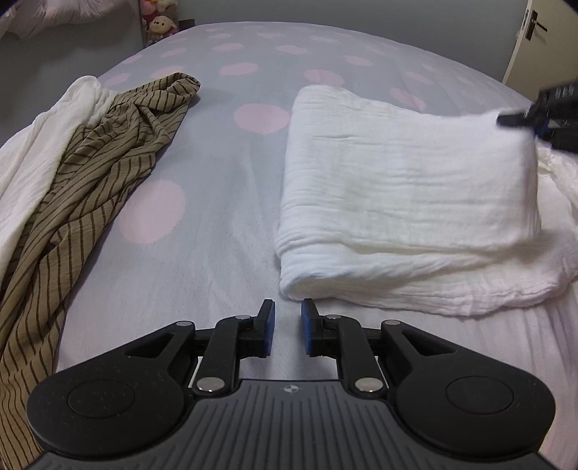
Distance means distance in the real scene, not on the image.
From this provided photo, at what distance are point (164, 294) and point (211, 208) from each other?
0.285 feet

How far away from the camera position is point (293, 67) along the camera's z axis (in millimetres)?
444

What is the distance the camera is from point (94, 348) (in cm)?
14.9

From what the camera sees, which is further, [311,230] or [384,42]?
[384,42]

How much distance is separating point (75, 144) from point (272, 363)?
307mm

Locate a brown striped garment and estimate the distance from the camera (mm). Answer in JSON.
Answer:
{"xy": [94, 174], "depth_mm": 214}

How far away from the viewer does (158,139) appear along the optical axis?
10.38 inches

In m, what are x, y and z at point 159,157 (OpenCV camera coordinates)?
(-0.149, -0.094, 0.268)

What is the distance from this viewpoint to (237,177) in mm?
253

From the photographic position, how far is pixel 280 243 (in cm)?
16.1

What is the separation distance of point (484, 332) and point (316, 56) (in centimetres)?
59.8

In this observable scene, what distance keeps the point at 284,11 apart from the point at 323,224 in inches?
74.19

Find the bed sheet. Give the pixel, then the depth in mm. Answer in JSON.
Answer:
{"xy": [217, 203], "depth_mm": 233}

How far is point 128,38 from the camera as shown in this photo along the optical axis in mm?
1194

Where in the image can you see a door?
[538,40]

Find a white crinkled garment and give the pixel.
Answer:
(408, 195)

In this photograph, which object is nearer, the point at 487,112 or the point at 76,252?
the point at 76,252

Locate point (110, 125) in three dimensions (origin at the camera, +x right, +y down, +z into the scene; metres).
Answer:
(-0.225, -0.143, 0.257)

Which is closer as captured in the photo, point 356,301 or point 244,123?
point 356,301

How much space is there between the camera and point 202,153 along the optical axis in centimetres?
27.3

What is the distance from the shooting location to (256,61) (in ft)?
1.501
